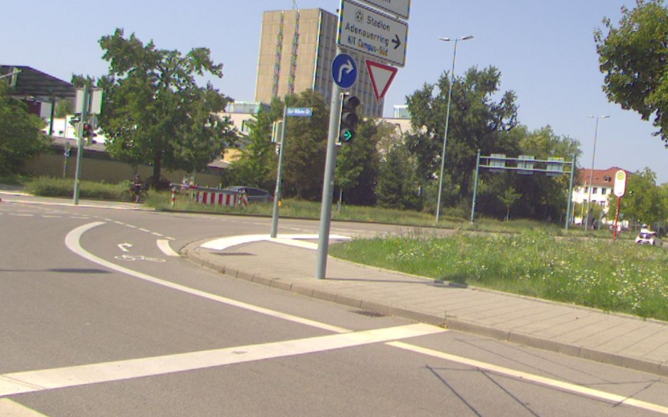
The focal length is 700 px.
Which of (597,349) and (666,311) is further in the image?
(666,311)

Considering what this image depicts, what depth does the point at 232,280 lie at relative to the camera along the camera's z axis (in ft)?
40.0

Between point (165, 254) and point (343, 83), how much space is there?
215 inches

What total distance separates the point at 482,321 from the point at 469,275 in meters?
3.79

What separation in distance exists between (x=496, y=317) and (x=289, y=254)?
7.07 metres

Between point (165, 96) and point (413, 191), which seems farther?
point (413, 191)

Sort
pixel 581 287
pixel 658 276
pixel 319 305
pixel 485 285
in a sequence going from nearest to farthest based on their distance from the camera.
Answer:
pixel 319 305 → pixel 581 287 → pixel 485 285 → pixel 658 276

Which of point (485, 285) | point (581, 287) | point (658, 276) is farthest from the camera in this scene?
point (658, 276)

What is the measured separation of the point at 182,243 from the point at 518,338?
34.0 feet

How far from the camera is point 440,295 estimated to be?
11605 mm

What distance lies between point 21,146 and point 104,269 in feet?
131

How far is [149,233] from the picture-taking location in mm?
18556

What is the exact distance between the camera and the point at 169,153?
54.2m

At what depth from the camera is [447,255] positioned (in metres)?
15.1

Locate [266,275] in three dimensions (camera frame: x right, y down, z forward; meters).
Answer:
(-1.12, 1.12, 12.42)

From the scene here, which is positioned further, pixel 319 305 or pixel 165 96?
pixel 165 96

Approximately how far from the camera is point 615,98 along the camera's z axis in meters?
24.8

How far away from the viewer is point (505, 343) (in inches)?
343

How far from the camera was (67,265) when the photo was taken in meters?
12.1

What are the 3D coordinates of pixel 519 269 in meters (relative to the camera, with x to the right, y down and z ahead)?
(3.79, 1.20, 13.92)

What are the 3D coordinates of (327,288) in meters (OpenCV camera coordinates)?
(-0.07, 1.25, 11.56)

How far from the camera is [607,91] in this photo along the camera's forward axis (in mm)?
25523

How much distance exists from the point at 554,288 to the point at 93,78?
50.1 meters
